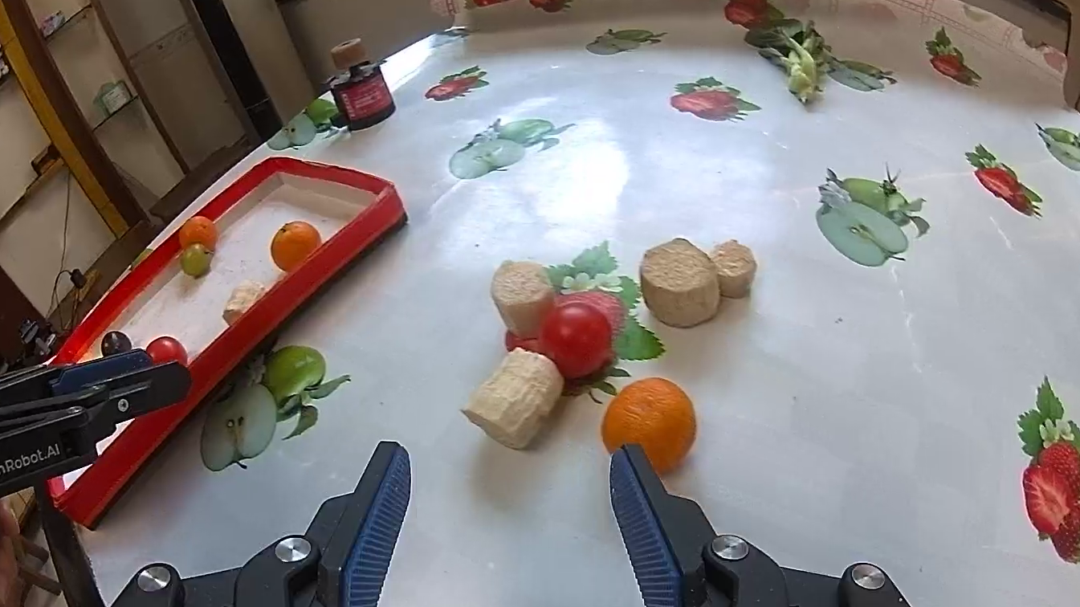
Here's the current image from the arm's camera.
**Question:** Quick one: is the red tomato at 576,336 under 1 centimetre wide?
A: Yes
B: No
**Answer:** B

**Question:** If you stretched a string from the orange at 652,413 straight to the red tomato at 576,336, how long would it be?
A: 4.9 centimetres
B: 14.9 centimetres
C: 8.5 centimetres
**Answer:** A

